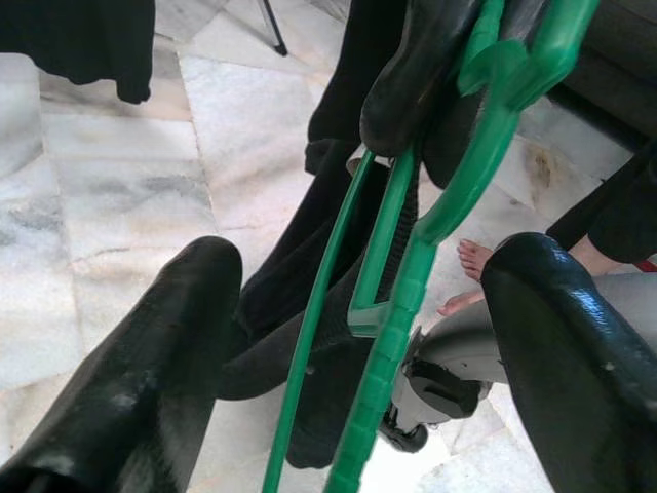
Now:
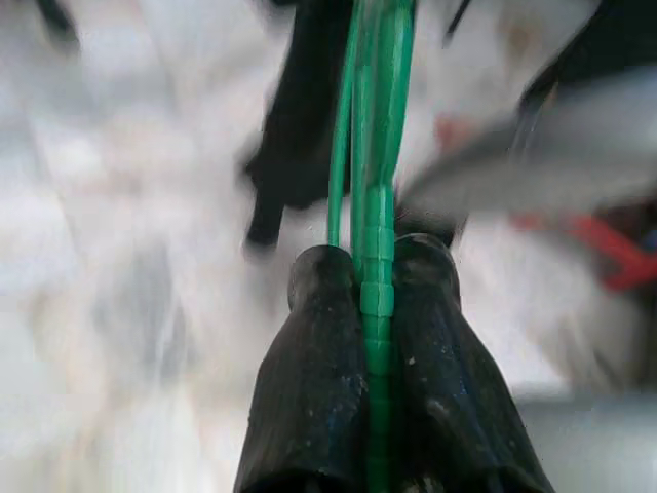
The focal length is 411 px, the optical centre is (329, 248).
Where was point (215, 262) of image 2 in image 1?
hidden
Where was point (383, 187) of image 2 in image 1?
moved
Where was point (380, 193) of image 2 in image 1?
moved
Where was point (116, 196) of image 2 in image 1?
[135, 265]
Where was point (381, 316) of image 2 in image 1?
moved
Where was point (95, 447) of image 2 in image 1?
out of view
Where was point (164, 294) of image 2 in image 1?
hidden
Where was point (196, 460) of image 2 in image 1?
out of view
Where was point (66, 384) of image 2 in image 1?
hidden
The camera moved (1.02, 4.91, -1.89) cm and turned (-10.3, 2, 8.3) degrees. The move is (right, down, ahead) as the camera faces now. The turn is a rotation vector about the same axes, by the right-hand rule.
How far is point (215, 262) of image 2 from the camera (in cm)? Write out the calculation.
In image 1: hidden, so can't triangulate
Depth ≈ 78.1 cm
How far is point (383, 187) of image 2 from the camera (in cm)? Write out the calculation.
In image 1: it moved, so can't triangulate
Depth ≈ 8.0 cm
